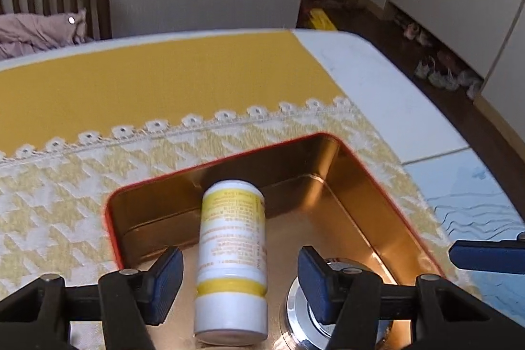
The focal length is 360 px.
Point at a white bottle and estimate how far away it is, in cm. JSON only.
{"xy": [232, 283], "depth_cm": 20.0}
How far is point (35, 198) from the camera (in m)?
0.28
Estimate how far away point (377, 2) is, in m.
2.36
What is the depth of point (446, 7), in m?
1.76
